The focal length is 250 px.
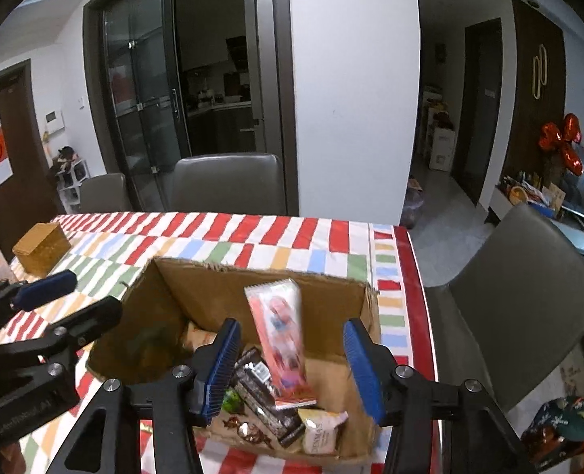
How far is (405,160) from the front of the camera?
3.710 ft

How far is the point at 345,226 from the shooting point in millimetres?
540

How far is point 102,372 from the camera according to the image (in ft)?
0.489

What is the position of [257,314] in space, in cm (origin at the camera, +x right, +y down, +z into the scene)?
(-2.9, 6.5, 20.2)

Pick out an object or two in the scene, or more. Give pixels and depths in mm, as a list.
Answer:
- pink-and-white packet [280, 341]: 202 mm
- open cardboard box [224, 285]: 239 mm

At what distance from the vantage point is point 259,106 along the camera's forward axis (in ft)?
4.472

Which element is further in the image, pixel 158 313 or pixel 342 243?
pixel 342 243

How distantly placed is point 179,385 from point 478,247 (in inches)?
84.10

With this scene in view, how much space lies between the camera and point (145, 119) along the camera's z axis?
1.375 metres

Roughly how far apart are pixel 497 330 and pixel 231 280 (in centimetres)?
62.0

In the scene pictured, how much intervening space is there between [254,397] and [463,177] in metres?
3.205

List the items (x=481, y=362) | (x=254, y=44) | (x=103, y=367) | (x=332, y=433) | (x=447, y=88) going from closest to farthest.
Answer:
(x=103, y=367) < (x=332, y=433) < (x=481, y=362) < (x=254, y=44) < (x=447, y=88)

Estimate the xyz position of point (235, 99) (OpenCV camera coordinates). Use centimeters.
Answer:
(-81.9, -201.8, 316.9)

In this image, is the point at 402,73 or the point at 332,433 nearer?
the point at 332,433

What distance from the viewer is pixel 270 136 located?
1.410m

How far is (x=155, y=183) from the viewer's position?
5.535 feet

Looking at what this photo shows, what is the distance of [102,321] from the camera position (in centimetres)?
10.0

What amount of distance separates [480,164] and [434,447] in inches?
110.68
